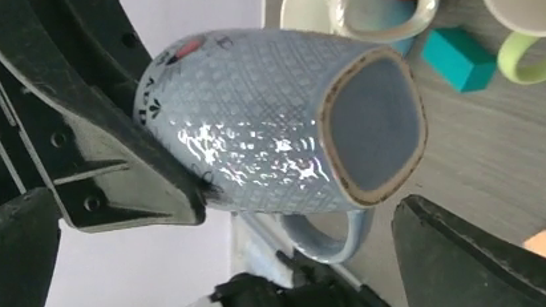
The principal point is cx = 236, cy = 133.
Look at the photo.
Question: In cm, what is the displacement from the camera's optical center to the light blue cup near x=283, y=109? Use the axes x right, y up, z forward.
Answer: 1.3, 0.7, 16.0

